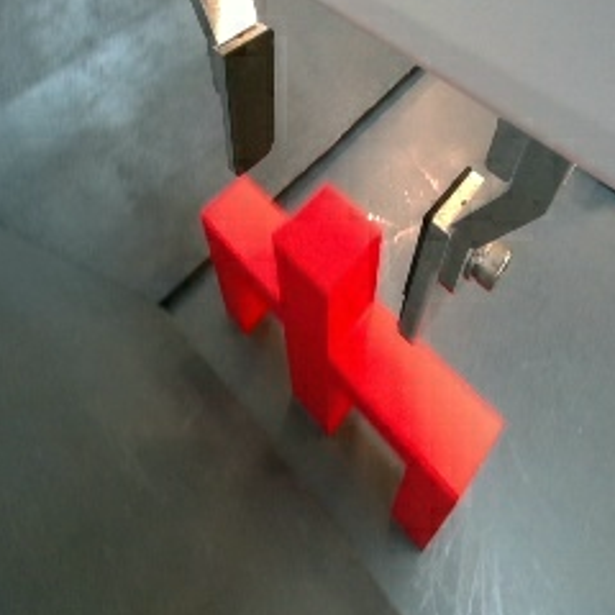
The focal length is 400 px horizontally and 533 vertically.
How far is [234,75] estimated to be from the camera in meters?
0.12

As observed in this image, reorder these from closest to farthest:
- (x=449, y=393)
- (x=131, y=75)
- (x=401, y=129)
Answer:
(x=449, y=393) → (x=131, y=75) → (x=401, y=129)

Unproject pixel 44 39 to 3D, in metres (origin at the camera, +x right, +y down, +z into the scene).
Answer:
(-0.153, -0.117, 0.229)

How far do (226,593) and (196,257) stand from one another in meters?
0.17

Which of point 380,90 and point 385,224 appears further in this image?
point 380,90

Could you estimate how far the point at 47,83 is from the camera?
0.23 m

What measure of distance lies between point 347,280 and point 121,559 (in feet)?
0.33

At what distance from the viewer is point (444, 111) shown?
1.132ft

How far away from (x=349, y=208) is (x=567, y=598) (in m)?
0.17

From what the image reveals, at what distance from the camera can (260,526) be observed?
6.53 inches

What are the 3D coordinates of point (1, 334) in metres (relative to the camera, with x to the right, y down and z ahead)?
(-0.123, 0.008, 0.157)

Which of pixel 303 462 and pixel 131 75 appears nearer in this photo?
pixel 303 462

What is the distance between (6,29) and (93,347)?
15.2cm

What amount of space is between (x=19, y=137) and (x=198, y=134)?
0.337 ft

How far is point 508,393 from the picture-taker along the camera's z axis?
22.8 centimetres

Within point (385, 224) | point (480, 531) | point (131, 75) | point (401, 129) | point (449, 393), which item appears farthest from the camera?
point (401, 129)

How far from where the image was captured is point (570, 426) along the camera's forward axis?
219mm

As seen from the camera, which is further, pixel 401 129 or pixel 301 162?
pixel 401 129

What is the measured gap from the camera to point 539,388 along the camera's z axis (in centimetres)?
22.9

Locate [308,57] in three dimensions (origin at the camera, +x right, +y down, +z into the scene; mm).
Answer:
(1, -146, 310)

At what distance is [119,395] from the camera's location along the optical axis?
0.17 m

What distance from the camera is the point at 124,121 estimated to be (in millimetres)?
248

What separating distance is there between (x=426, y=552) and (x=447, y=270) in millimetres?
125
